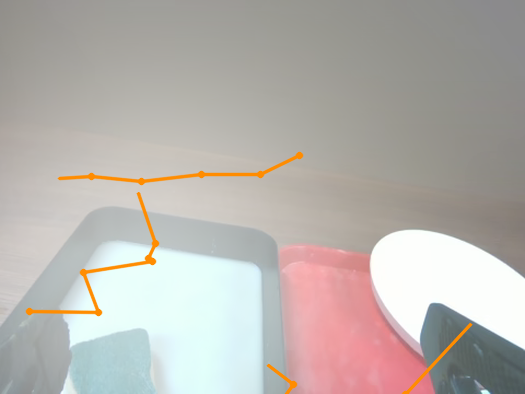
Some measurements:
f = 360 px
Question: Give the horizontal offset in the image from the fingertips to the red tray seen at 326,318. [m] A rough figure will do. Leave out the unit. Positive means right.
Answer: 0.08

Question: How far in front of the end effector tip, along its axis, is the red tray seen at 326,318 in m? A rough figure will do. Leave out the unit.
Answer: 0.17

